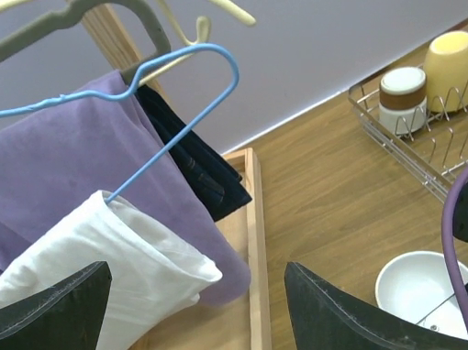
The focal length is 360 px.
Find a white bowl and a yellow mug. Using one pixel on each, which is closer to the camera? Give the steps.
White bowl: at (414, 284), depth: about 49.3 cm
Yellow mug: at (451, 64), depth: about 55.0 cm
Comparison: 49.3 < 55.0
Answer: white bowl
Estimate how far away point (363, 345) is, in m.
0.072
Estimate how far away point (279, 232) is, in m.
0.651
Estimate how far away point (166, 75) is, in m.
0.666
